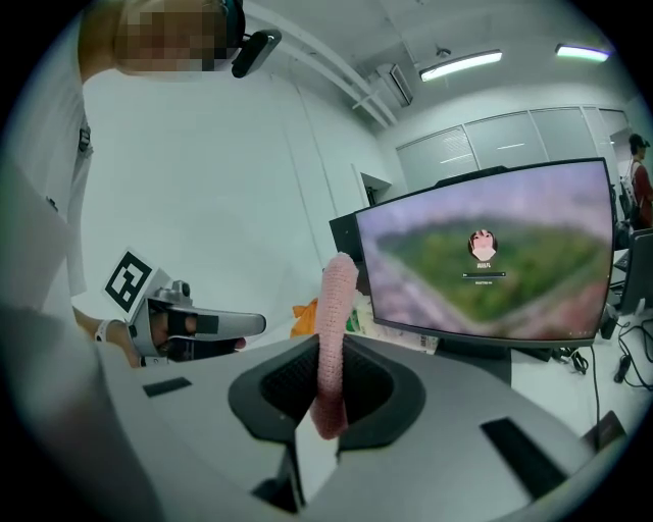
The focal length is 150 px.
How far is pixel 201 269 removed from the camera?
22.10 inches

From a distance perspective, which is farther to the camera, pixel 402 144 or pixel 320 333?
pixel 402 144

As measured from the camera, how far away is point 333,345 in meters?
0.088

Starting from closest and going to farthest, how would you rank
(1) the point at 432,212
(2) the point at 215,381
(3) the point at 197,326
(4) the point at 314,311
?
(2) the point at 215,381
(3) the point at 197,326
(1) the point at 432,212
(4) the point at 314,311

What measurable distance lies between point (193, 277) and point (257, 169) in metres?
0.678

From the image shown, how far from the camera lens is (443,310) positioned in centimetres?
27.4

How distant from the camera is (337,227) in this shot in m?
0.738

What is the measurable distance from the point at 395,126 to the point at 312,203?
2499mm

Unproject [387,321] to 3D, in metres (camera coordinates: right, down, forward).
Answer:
(0.158, 0.171, 0.390)

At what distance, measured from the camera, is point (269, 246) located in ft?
2.673

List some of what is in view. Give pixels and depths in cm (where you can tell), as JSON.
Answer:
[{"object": "pink cloth", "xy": [331, 335], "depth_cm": 9.1}, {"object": "monitor", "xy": [490, 255]}]

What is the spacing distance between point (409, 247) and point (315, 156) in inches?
48.13

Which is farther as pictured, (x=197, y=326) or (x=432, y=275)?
(x=432, y=275)

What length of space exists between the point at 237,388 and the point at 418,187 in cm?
288.7

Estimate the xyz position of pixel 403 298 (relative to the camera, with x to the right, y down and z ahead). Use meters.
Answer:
(0.177, 0.093, 0.342)

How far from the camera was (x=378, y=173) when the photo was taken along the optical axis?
80.83 inches

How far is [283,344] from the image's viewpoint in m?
0.087

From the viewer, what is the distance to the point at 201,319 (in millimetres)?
126
